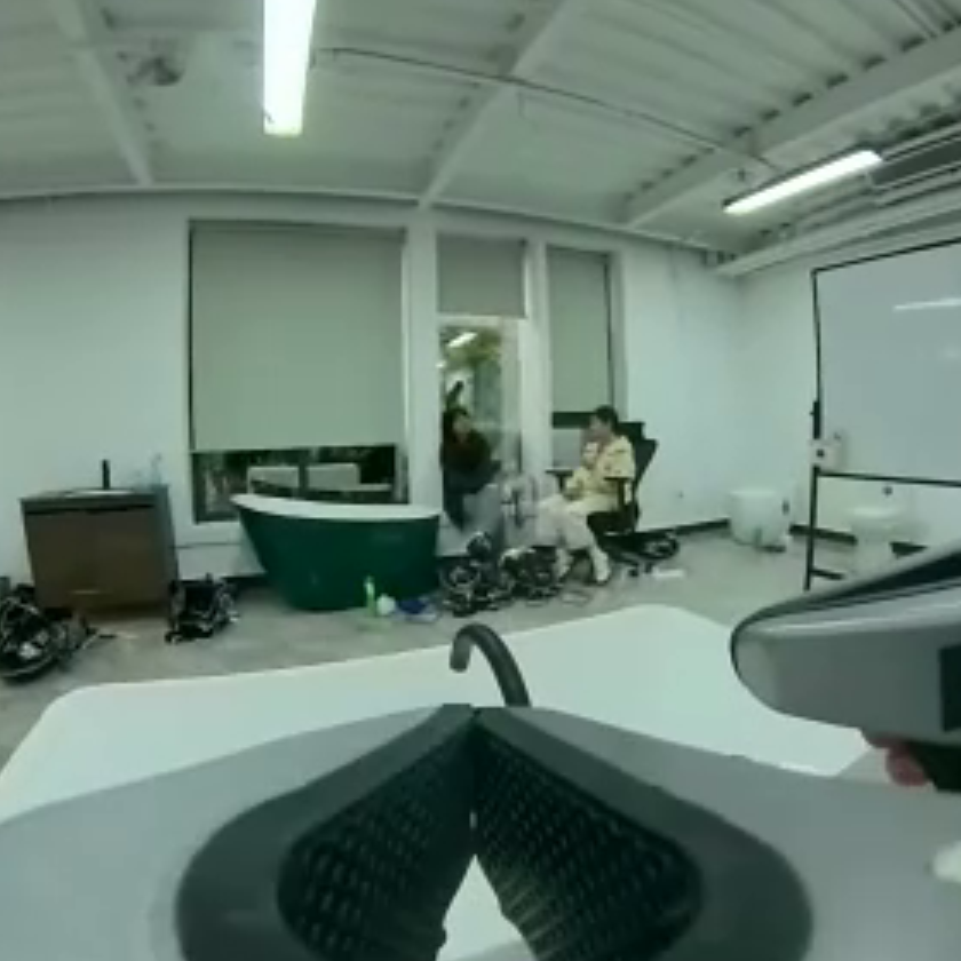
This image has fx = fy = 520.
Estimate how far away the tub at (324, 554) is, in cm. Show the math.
Physical size ≈ 101.4 cm
Opposite edges: (255, 550), (433, 562)
Size in pixels = sqrt((433 - 255)^2 + (562 - 550)^2) = 178 px
Distance from the camera = focal length * physical size / size in pixels = 520 * 101.4 / 178 = 296.2 cm
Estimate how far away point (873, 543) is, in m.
2.854
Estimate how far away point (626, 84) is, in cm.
226.5
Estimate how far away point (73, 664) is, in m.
1.947
